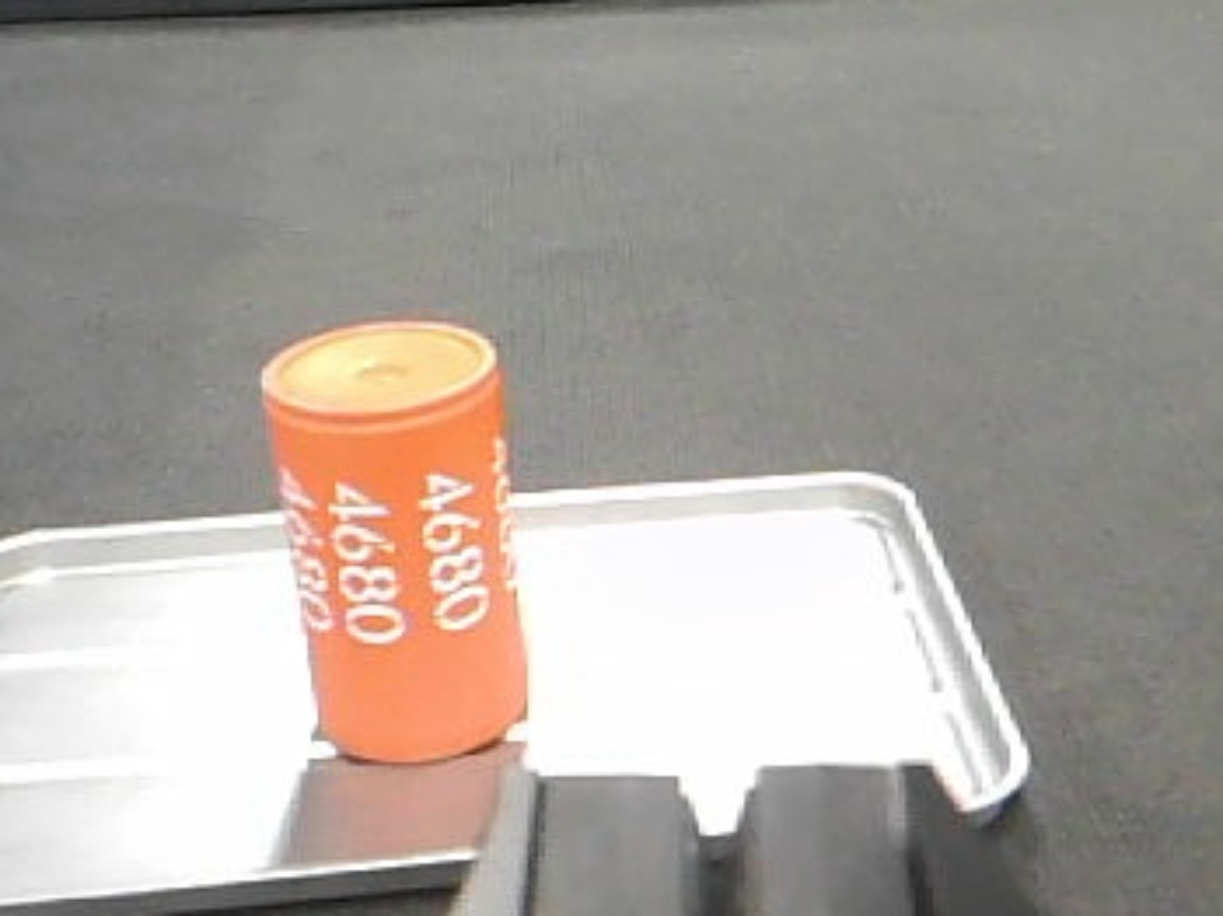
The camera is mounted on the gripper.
Between the capacitor and the tray, what's the distance? I need it in millimetres.
82
Could you tell me whether the capacitor would fit into a gap 100 mm wide?
Yes
Determine the length of the capacitor. I need it in millimetres.
91
